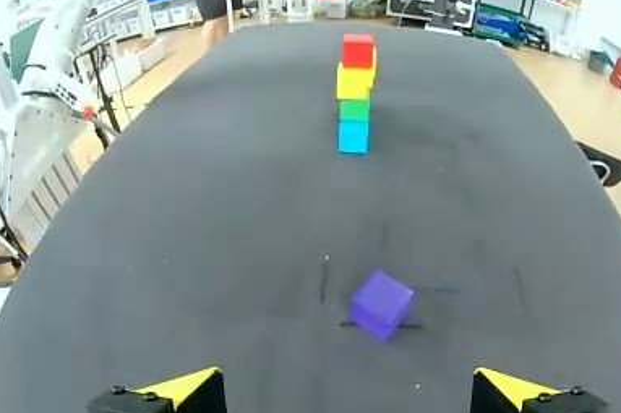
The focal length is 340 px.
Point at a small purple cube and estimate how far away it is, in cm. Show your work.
Pixel: (380, 305)
Edges: (359, 290), (403, 320)
Apparent size = sqrt((403 - 359)^2 + (320 - 290)^2) = 53 px
Physical size ≈ 3.4 cm
Distance from the camera = focal length * physical size / apparent size = 340 * 3.4 / 53 = 21.8 cm
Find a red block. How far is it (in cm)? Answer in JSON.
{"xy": [359, 46], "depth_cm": 28.8}
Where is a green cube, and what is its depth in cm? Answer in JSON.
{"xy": [352, 110], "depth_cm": 32.9}
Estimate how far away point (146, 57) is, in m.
2.458
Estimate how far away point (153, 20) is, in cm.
322.5
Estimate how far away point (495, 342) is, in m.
0.229
